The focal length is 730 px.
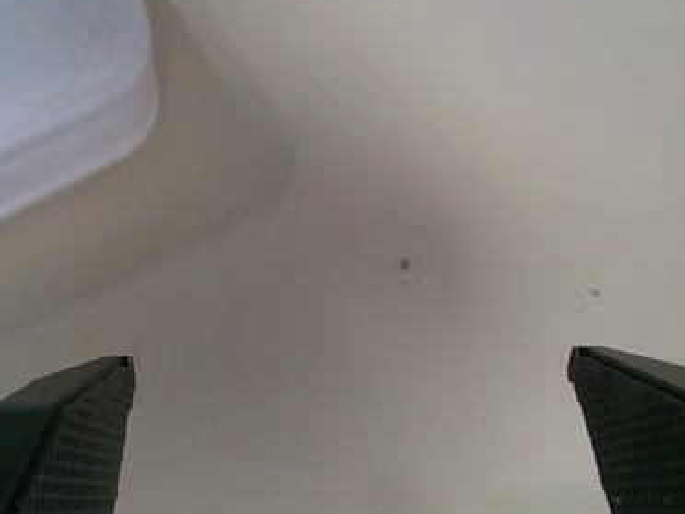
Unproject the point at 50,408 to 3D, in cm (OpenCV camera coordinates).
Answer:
(-3.0, 1.5, 7.1)

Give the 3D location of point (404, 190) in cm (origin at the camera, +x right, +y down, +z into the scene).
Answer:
(1.4, -1.5, 17.2)

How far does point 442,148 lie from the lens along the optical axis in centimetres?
17.8

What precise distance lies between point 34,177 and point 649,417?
0.124 m

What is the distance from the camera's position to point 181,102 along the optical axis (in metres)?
0.169

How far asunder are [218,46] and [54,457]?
0.129m

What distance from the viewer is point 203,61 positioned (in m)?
0.174

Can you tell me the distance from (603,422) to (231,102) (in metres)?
0.113

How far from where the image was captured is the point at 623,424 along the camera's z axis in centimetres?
8.9

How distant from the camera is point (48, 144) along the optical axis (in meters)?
0.147

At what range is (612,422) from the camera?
0.302 feet

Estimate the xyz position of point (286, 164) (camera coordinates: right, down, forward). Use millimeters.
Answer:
(-13, -21, 170)

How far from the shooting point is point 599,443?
0.316 ft

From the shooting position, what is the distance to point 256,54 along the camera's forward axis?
178 millimetres

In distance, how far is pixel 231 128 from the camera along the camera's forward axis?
170 millimetres
